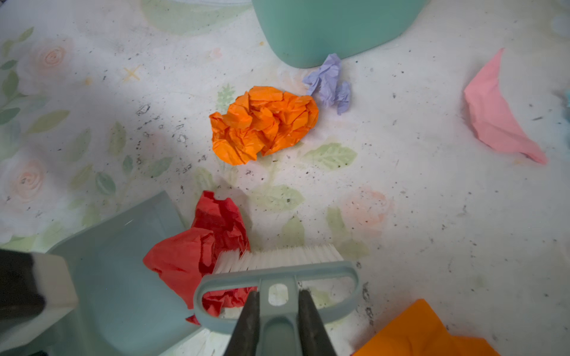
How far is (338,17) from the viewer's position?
0.601 ft

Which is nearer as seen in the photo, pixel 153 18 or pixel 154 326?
pixel 154 326

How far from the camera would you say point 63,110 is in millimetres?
264

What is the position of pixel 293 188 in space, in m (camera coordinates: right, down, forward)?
(0.014, 0.001, 0.206)

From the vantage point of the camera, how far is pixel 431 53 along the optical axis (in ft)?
0.740

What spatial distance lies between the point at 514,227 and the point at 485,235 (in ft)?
0.083

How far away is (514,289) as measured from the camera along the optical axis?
6.54 inches

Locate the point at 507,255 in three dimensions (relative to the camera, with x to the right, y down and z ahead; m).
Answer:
(0.197, 0.054, 0.172)

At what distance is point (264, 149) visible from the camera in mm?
208

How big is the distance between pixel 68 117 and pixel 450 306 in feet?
1.533

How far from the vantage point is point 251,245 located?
197 millimetres

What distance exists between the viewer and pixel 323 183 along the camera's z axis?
20.4cm

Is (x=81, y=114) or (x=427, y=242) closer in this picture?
(x=427, y=242)

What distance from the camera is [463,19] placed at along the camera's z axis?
0.759ft

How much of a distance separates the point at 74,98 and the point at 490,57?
50.5 centimetres

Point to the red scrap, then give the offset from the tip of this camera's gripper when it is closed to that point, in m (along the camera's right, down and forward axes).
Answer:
(209,240), offset (-0.057, -0.009, 0.073)

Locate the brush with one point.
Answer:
(278, 273)

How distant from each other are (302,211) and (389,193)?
3.39 inches

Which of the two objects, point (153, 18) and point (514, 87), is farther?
point (153, 18)
